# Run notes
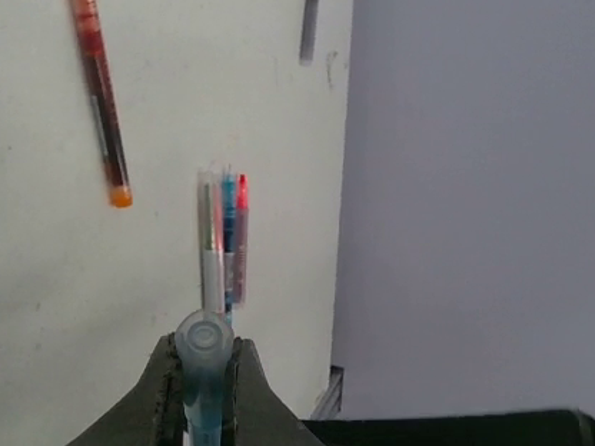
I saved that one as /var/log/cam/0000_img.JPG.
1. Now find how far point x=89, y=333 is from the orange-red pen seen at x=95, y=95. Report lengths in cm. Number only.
12
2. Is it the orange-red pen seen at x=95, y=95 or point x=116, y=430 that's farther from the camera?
orange-red pen seen at x=95, y=95
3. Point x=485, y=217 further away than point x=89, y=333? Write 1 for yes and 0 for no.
1
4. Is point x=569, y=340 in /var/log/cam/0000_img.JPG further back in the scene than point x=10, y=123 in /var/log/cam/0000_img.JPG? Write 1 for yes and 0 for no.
1
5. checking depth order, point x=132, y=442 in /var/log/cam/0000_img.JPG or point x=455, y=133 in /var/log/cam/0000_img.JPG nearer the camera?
point x=132, y=442 in /var/log/cam/0000_img.JPG
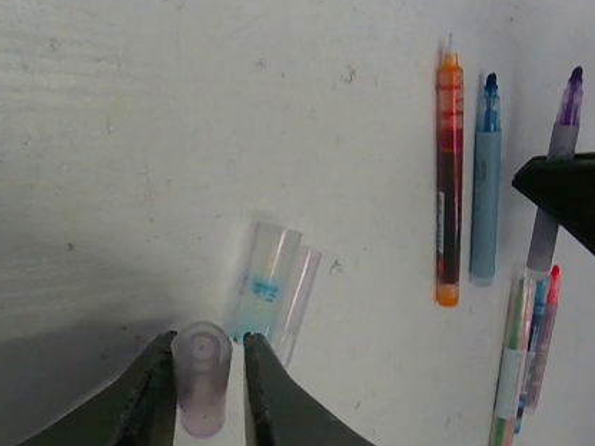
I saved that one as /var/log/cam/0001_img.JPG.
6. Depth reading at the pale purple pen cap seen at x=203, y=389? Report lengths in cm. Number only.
13
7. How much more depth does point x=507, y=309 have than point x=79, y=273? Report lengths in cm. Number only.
22
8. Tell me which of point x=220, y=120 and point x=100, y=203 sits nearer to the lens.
point x=100, y=203
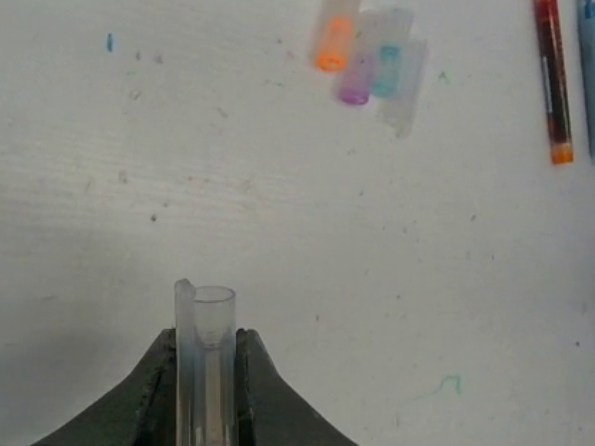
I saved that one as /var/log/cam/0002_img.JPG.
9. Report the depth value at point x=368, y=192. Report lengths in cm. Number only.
25
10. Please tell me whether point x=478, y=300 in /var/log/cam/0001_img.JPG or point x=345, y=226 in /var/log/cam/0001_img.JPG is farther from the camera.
point x=478, y=300 in /var/log/cam/0001_img.JPG
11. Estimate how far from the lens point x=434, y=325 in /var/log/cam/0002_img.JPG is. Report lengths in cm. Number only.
27
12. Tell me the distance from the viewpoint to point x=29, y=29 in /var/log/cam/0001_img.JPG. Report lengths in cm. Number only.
11
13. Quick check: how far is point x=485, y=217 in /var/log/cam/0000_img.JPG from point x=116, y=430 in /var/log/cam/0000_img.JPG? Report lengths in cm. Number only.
73
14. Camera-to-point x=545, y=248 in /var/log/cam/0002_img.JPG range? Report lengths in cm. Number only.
31
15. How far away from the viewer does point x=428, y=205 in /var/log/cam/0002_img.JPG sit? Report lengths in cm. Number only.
27
